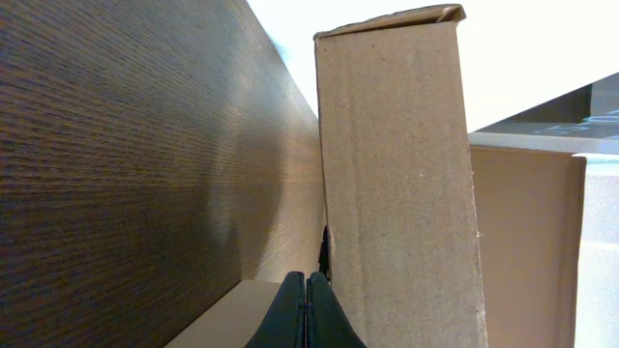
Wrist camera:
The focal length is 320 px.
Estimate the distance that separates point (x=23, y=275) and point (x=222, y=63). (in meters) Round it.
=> 0.17 meters
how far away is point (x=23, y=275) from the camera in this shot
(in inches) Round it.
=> 4 inches
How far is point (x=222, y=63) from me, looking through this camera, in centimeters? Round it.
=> 22 centimeters
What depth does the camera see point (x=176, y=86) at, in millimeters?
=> 168 millimeters
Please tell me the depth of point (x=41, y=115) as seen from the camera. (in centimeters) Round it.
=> 10 centimeters
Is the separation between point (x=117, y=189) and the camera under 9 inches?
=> yes
